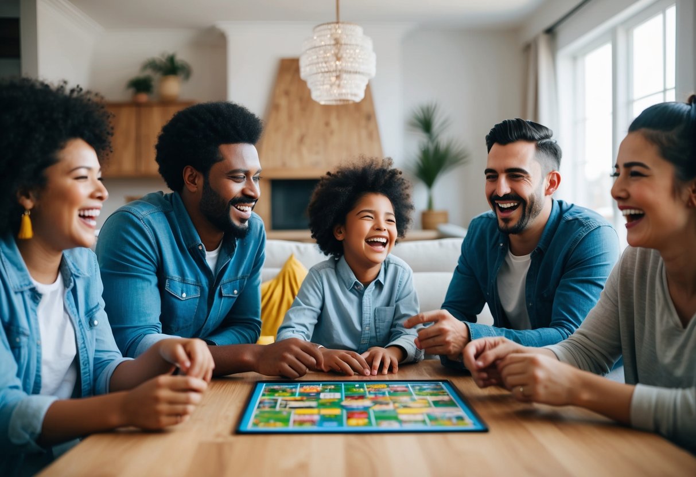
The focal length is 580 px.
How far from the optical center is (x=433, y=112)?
22.7ft

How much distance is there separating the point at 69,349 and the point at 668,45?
14.3 ft

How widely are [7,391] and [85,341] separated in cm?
27

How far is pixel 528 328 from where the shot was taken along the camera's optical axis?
195 centimetres

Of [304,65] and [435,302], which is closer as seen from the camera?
[435,302]

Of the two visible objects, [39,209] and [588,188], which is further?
[588,188]

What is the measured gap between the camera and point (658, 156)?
117 cm

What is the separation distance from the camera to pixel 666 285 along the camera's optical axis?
49.4 inches

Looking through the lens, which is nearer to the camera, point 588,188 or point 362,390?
point 362,390

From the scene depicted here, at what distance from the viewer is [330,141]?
6.59 metres

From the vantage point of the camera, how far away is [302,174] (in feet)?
21.6

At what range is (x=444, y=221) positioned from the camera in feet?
22.3

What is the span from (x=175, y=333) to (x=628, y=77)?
14.6ft

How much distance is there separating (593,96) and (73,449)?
5.72 m

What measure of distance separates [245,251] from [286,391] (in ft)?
2.59

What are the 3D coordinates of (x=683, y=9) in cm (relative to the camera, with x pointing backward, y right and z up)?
(-373, 214, 146)

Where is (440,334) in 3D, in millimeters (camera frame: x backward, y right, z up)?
(-1415, 225, -233)

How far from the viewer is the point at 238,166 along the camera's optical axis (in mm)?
1883

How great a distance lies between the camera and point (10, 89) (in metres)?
1.18

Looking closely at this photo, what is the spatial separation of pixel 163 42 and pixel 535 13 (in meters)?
4.24

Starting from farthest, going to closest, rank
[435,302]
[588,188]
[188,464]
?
1. [588,188]
2. [435,302]
3. [188,464]

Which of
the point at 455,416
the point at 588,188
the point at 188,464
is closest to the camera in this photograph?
the point at 188,464

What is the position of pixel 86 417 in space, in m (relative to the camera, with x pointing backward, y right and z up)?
(-0.99, -0.44, -0.30)
